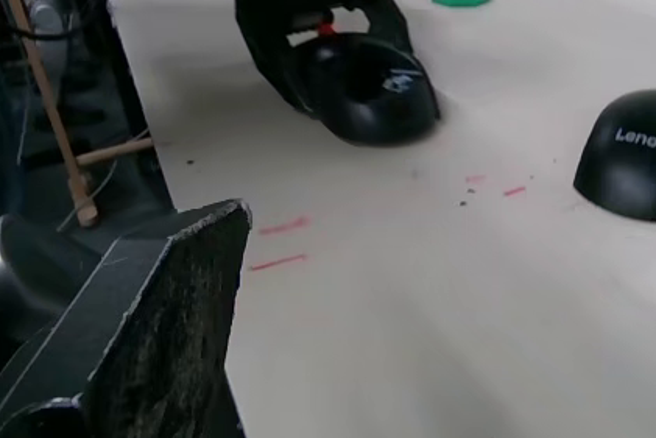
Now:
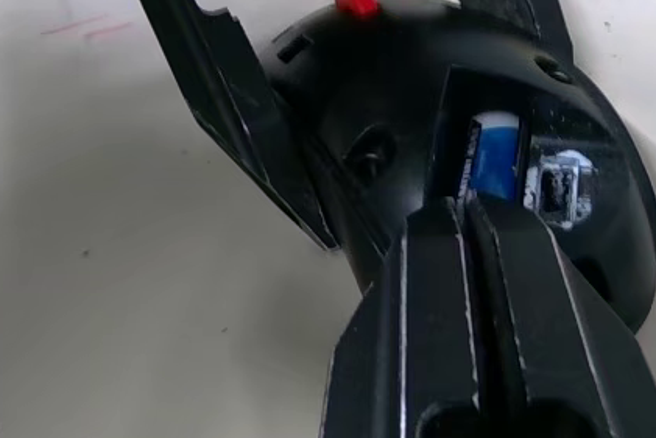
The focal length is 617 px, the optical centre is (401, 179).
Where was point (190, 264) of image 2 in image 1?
[264, 123]
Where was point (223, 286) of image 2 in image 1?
[280, 128]
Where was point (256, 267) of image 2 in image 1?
[293, 124]
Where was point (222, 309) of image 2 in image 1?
[280, 134]
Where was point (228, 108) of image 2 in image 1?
[289, 60]
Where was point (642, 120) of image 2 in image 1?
[455, 90]
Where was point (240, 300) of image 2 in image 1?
[288, 131]
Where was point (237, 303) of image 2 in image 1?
[286, 132]
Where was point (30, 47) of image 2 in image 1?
[161, 60]
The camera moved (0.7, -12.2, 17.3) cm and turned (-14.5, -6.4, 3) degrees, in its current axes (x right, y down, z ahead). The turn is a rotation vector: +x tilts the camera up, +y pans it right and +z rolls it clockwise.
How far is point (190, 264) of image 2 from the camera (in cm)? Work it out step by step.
Match in image 1: (264, 123)
Lens distortion: small
Corrected for the turn = (264, 123) rotated by (14.5, 6.4, -3) degrees = (323, -33)
Shift in y = -33 − 264 = -297 px
Pixels from centre = -33 − 179 = -212 px
Depth = (focal length × move down − pixels from centre × move ahead) / shift = (617 × (-12.2) − (-212) × 17.3) / (-297) = (-7527.4 − (-3667.6)) / (-297) = -3859.8 / (-297) = 13.0 cm
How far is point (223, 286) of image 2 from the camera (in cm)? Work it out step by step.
Match in image 1: (280, 128)
Lens distortion: small
Corrected for the turn = (280, 128) rotated by (14.5, 6.4, -3) degrees = (339, -29)
Shift in y = -29 − 286 = -315 px
Pixels from centre = -29 − 179 = -208 px
Depth = (focal length × move down − pixels from centre × move ahead) / shift = (617 × (-12.2) − (-208) × 17.3) / (-315) = (-7527.4 − (-3598.4)) / (-315) = -3929 / (-315) = 12.5 cm
